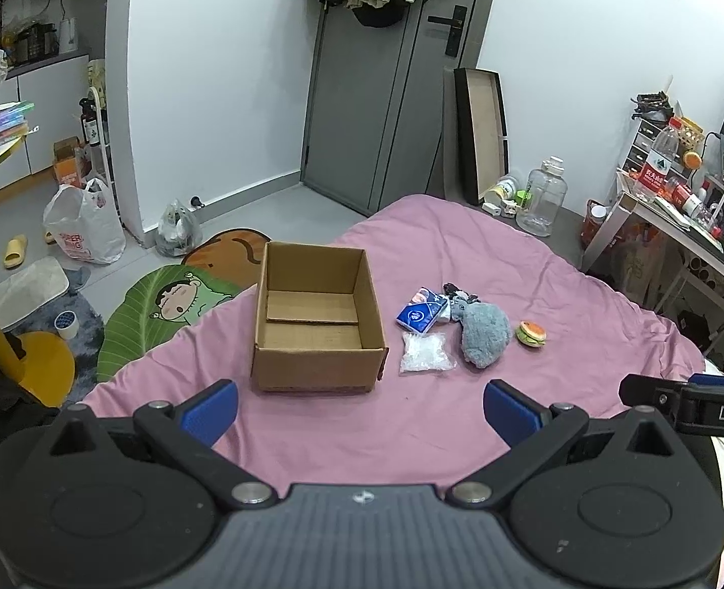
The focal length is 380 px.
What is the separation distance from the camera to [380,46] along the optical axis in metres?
1.332

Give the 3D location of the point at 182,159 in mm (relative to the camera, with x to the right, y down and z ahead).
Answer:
(-709, -530, 1297)

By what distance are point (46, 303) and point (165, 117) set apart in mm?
810

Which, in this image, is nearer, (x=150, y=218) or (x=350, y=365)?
(x=350, y=365)

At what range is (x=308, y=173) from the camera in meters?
1.914

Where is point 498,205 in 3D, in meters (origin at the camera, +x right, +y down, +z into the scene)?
(0.411, -0.269, 1.062)

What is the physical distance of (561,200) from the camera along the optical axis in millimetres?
924

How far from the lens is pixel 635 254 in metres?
0.976

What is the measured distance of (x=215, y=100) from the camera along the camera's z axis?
1.270 meters

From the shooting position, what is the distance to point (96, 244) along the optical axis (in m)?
1.144

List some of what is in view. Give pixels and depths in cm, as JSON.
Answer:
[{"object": "open brown cardboard box", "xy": [315, 325], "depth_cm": 56.8}]

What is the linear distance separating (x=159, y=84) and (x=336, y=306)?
1.096 metres

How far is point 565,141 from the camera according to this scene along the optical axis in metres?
1.107

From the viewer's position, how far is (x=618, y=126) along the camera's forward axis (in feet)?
3.125

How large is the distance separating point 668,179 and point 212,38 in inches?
62.82

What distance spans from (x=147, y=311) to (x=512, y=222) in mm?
1178

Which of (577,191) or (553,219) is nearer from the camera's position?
(553,219)

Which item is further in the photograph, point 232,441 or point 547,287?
point 547,287
